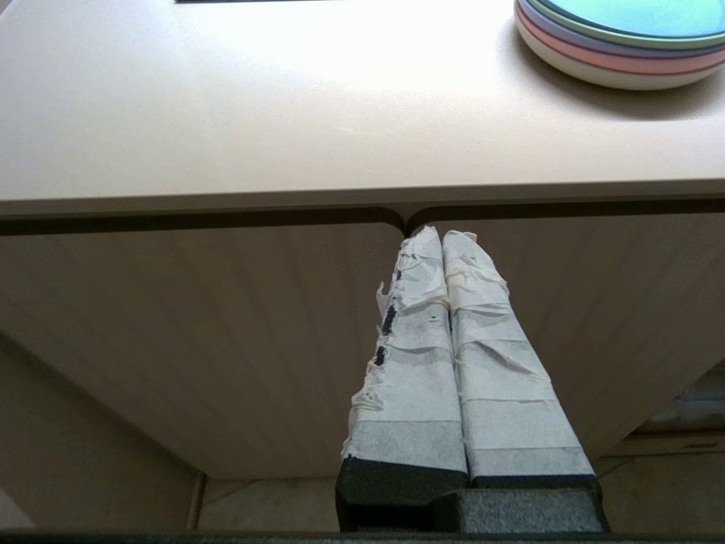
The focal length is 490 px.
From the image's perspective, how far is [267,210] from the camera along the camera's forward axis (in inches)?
15.31

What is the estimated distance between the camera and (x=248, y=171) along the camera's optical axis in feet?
1.239

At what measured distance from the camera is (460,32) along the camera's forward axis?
18.45 inches

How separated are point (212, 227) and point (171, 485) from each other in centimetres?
80.3

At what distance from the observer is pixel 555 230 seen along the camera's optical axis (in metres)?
0.393

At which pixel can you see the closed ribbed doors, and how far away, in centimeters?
(180, 333), 54.0 centimeters

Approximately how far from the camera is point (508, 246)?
1.351 feet

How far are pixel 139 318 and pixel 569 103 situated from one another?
0.456 metres

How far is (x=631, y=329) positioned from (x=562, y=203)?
0.793ft

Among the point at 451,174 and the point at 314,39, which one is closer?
the point at 451,174

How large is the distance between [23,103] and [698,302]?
667 mm

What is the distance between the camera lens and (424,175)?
0.364 meters

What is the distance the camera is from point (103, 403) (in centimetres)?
71.9

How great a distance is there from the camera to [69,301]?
0.489m

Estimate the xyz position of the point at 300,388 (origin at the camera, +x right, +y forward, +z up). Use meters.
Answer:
(-0.081, 0.665, -0.157)

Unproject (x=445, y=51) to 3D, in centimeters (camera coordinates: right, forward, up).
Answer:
(7.8, 45.4, 20.5)

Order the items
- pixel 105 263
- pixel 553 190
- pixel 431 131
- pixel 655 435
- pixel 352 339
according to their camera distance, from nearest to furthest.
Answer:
pixel 553 190 < pixel 431 131 < pixel 105 263 < pixel 352 339 < pixel 655 435

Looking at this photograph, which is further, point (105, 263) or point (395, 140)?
point (105, 263)
